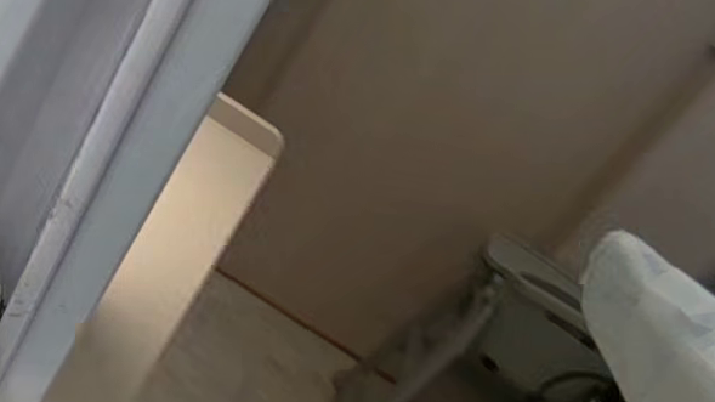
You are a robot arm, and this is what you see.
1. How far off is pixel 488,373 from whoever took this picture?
166.6 cm
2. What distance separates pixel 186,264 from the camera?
63.8 cm
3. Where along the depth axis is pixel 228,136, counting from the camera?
91.5 cm
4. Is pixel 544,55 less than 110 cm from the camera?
no
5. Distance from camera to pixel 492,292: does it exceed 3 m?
no
